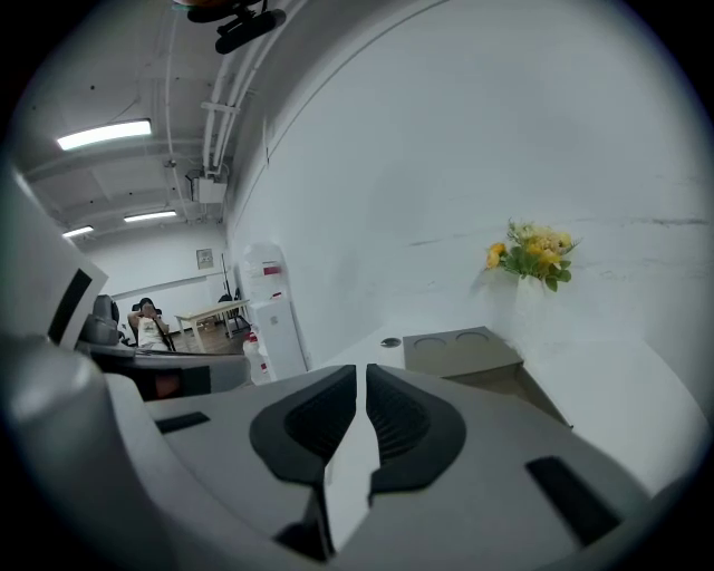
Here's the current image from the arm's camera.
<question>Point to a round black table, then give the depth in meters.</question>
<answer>not in view</answer>
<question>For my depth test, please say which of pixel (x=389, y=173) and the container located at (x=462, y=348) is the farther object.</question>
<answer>pixel (x=389, y=173)</answer>
